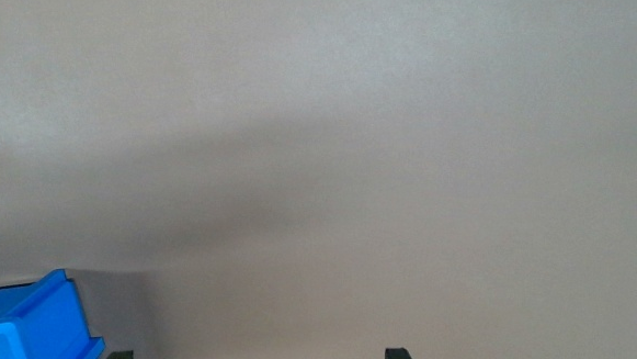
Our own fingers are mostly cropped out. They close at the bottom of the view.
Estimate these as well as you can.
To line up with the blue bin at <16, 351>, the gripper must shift left.
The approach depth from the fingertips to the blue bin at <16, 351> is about 293 mm.
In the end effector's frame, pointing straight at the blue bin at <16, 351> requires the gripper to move down.
